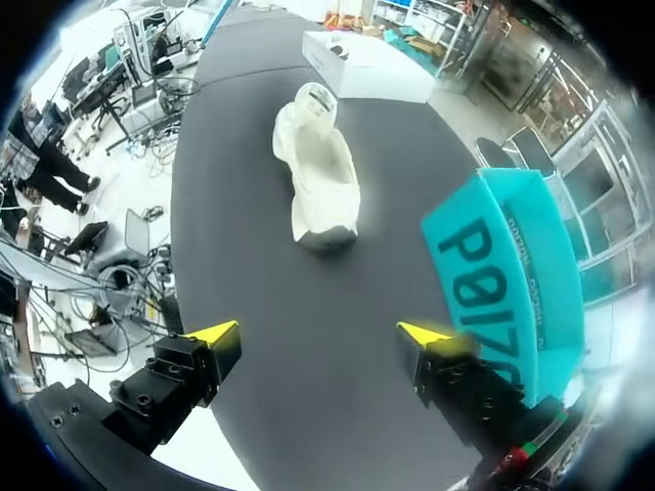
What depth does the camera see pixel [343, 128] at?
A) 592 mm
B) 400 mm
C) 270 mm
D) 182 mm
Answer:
B) 400 mm
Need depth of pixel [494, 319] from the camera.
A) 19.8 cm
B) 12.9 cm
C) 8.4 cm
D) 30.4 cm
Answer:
A) 19.8 cm
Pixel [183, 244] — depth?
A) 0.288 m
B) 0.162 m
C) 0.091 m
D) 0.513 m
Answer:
A) 0.288 m
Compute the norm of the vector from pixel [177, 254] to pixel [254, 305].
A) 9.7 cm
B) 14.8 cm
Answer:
B) 14.8 cm
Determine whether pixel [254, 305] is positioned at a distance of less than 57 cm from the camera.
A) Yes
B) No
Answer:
A) Yes
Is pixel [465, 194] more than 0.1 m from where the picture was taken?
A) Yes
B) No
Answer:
A) Yes
